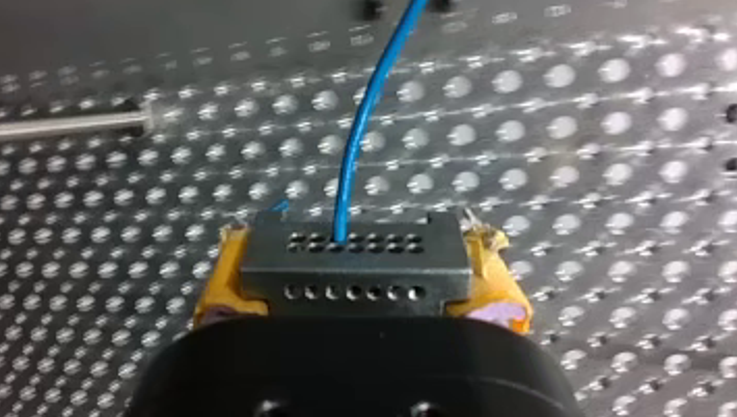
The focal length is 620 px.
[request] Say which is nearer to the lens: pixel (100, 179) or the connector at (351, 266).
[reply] The connector at (351, 266).
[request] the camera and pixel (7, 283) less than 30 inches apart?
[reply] Yes.
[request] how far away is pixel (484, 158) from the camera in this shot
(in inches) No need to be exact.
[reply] 10 inches.
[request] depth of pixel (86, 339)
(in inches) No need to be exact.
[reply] 14 inches.
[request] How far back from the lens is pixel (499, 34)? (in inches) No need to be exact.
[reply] 10 inches.
